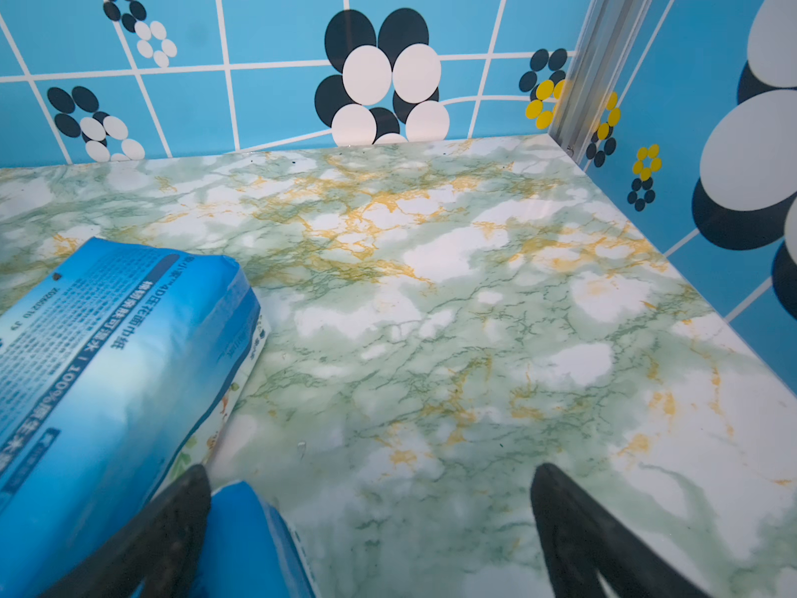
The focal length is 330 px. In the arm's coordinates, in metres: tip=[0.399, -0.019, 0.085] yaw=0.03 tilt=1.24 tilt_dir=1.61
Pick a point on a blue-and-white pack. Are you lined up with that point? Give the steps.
Blue-and-white pack: pixel (80, 405)
Going straight down, the gripper lands at: (365, 541)
Offset right in the image ≈ -0.098 m
Offset up in the image ≈ 0.023 m
Image right, in the arm's axes = (cos(yaw), sin(yaw)) = (cos(0.03), sin(0.03)) = (1.000, 0.030)
Image up, in the arm's axes = (-sin(yaw), cos(yaw)) = (-0.030, 1.000)
Move = offset right × image right + offset up × image up = -0.098 × (1.000, 0.030) + 0.023 × (-0.030, 1.000) = (-0.099, 0.020) m
Goal = tip + move = (0.399, -0.019) + (-0.099, 0.020) = (0.300, 0.001) m
Length of the move = √((-0.099)² + 0.020²) = 0.101 m
Lined up (within 0.02 m)? 0.101 ≥ 0.02, so no
